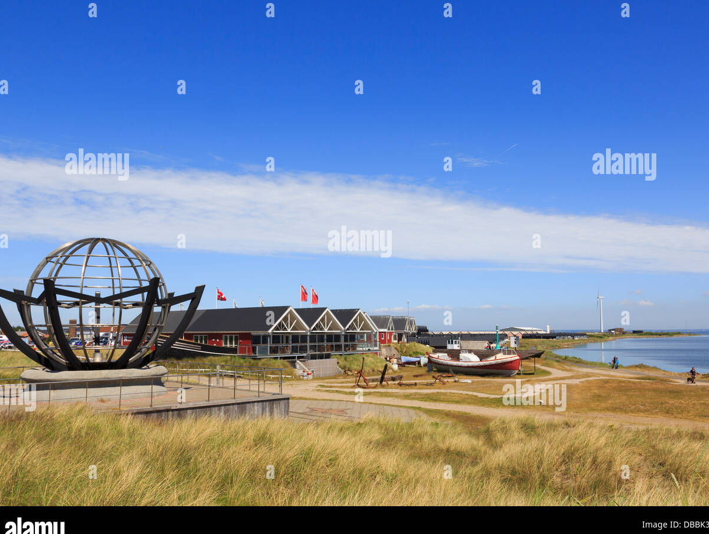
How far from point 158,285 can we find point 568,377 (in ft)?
124

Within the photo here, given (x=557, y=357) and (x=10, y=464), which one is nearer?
(x=10, y=464)

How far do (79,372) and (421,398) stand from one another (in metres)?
18.9

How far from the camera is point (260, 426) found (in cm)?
1296

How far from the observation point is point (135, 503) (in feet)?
20.9

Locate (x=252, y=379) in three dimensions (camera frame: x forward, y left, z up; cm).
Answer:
(3757, 731, -806)

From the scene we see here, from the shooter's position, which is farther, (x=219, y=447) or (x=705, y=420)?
(x=705, y=420)

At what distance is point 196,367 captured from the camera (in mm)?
43285

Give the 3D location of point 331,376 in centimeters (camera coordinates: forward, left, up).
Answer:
(4732, 206, -990)

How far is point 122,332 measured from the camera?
64.7 meters

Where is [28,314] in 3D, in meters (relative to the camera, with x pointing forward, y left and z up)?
(16.98, 10.50, -1.55)

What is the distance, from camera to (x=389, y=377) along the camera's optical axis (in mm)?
41123

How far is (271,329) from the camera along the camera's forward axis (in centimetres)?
4643

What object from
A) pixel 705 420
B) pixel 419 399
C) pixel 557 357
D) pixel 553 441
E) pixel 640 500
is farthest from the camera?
pixel 557 357

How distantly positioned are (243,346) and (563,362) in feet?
125

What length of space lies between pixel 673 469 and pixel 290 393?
23.8 m

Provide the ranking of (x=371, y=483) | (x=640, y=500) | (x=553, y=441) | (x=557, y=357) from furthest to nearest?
(x=557, y=357), (x=553, y=441), (x=371, y=483), (x=640, y=500)

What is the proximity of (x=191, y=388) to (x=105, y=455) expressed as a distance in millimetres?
12056

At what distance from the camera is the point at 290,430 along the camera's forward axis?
13.0 meters

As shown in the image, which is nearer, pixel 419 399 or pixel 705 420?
pixel 705 420

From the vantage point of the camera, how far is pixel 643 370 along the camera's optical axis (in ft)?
176

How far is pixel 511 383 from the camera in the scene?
39.1 meters

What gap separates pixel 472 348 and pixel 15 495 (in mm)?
65011
